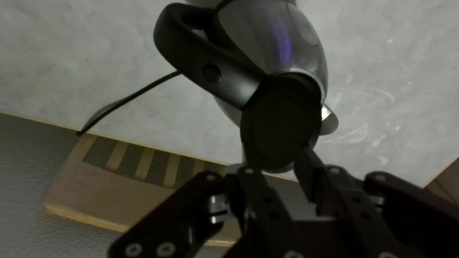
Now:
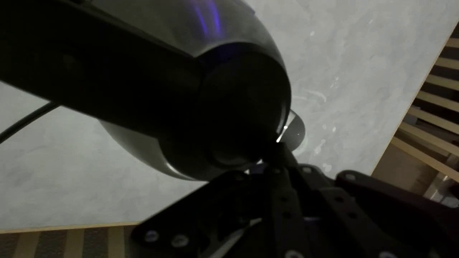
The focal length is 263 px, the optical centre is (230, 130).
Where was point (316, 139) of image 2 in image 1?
[376, 133]
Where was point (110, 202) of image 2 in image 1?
[201, 142]
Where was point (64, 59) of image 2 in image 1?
[211, 75]
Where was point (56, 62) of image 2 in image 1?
[208, 76]
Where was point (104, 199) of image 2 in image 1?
[197, 139]
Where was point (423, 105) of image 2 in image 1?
out of view
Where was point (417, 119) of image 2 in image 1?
out of view
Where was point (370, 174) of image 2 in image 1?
[431, 178]
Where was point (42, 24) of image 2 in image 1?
[206, 60]
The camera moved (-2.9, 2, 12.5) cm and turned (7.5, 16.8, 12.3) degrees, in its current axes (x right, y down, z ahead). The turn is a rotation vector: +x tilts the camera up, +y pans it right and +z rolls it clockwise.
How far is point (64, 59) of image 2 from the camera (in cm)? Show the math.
In image 1: (211, 75)
Lens distortion: small
Corrected for the turn = (211, 75) rotated by (-7.5, -16.8, -12.3) degrees = (122, 122)
Shift in y = 122 − 59 = 63 px
Pixels from centre = 122 − 130 = -8 px
Depth = (focal length × move down − pixels from centre × move ahead) / shift = (263 × 2 − (-8) × 12.5) / 63 = (526 − (-100)) / 63 = 626 / 63 = 9.9 cm
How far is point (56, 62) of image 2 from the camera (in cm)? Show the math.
In image 1: (208, 76)
Lens distortion: small
Corrected for the turn = (208, 76) rotated by (-7.5, -16.8, -12.3) degrees = (119, 123)
Shift in x = 119 − 56 = 63 px
Pixels from centre = 119 − 230 = -111 px
Depth = (focal length × move right − pixels from centre × move ahead) / shift = (263 × (-2.9) − (-111) × 12.5) / 63 = (-762.7 − (-1387.5)) / 63 = 624.8 / 63 = 9.9 cm
